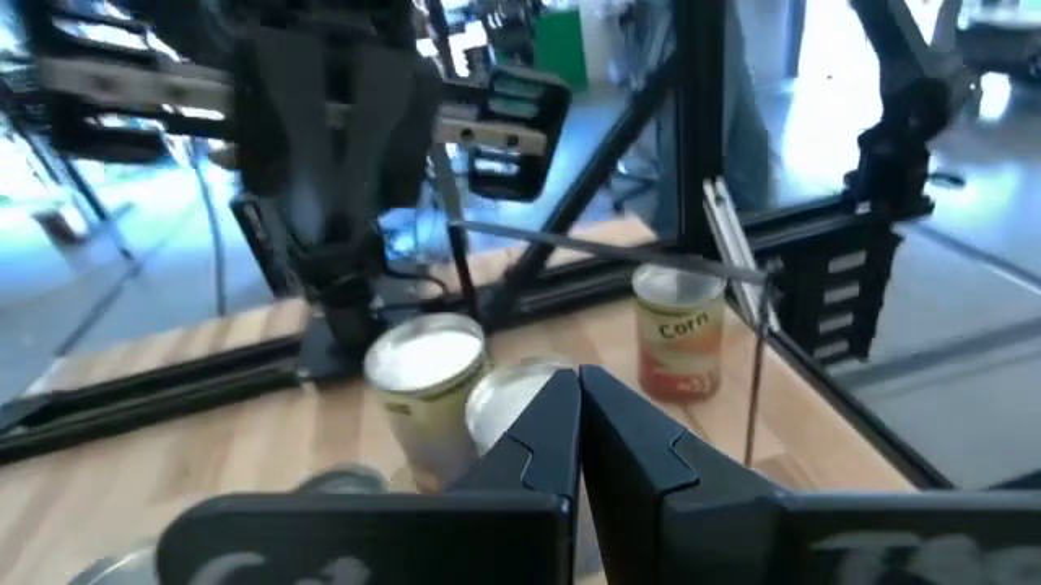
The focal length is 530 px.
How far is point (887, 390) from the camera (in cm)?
131.5
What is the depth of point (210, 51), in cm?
16.6
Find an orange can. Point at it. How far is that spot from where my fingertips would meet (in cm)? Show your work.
Where the fingertips would meet: at (574, 389), depth ≈ 11.0 cm
Orange can: at (680, 303), depth ≈ 34.5 cm
Ahead = object depth - fingertip depth = 34.5 - 11.0 = 23.5 cm
Right of the fingertips ≈ 9.1 cm
Down from the fingertips ≈ -1.6 cm
Straight-line distance = √(ahead² + right² + down²) = √(23.5² + 9.1² + (-1.6)²) = 25.3 cm
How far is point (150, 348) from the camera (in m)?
0.583
